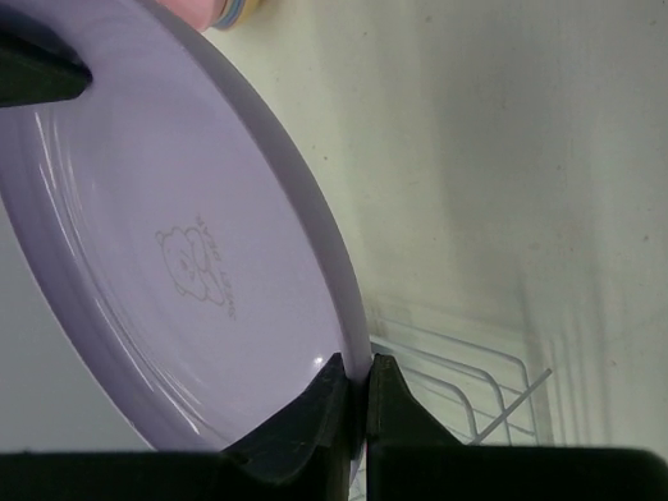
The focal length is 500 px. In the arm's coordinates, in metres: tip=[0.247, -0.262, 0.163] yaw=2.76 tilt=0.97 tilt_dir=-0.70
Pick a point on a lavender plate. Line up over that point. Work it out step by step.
Lavender plate: at (178, 234)
Where the gripper would land: (652, 224)
Gap right in the image ~ -0.069 m
Gap up in the image ~ 0.024 m
Image right, in the arm's axes = (cos(yaw), sin(yaw)) = (cos(2.76), sin(2.76)) = (-0.928, 0.372)
Image up, in the arm's axes = (-sin(yaw), cos(yaw)) = (-0.372, -0.928)
Move = gap right * image right + gap up * image up = -0.069 * (-0.928, 0.372) + 0.024 * (-0.372, -0.928) = (0.055, -0.048) m
New position = tip + move = (0.247, -0.262) + (0.055, -0.048) = (0.302, -0.310) m
Length of the move = sqrt(0.055**2 + (-0.048)**2) = 0.073 m
Lined up before the move (within 0.02 m)? 0.073 >= 0.02, so no
